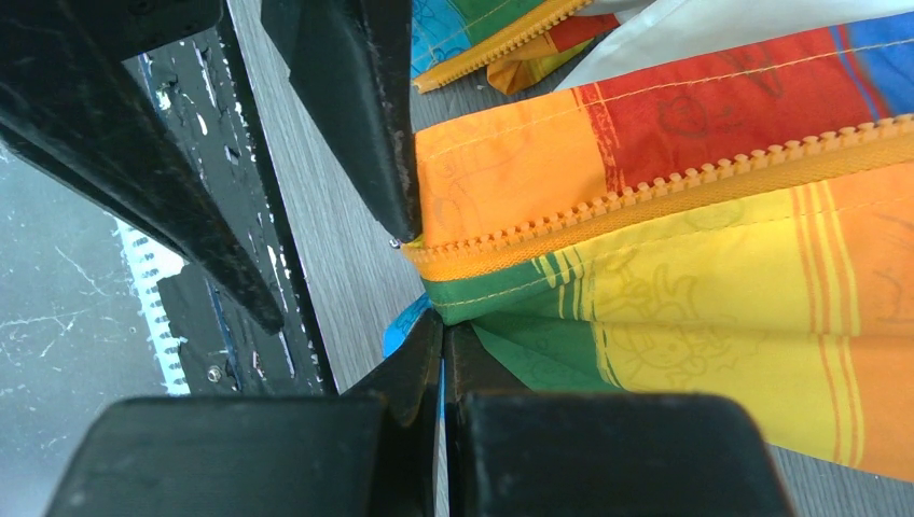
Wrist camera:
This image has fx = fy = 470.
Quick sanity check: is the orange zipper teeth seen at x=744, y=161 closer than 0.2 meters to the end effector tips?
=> Yes
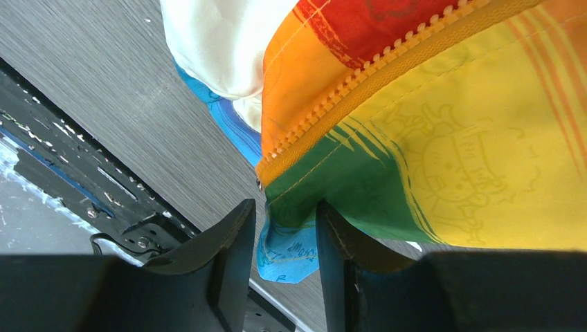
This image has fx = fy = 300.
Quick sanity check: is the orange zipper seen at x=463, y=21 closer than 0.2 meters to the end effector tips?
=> Yes
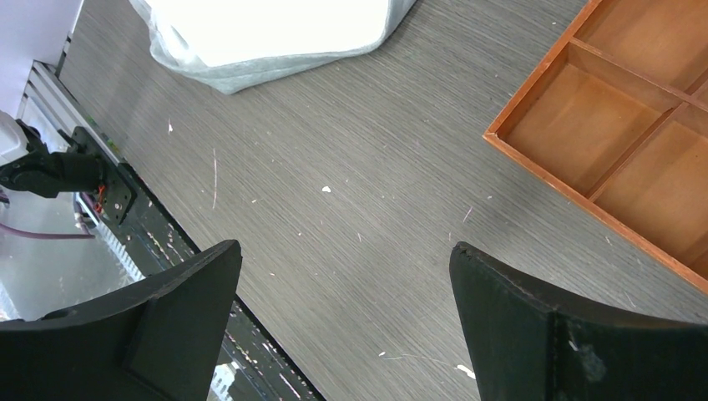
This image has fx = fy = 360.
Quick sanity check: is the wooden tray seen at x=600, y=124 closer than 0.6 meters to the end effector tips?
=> Yes
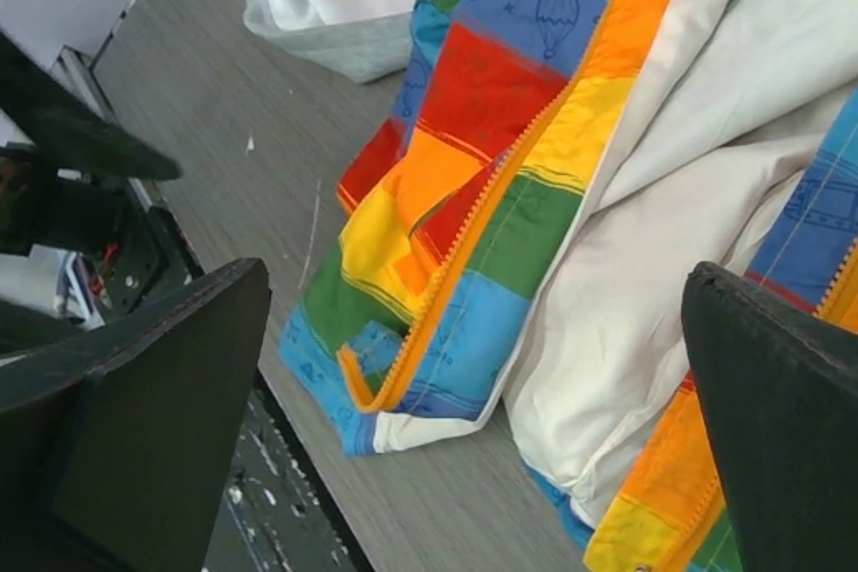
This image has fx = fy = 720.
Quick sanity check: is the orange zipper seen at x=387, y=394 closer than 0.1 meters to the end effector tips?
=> No
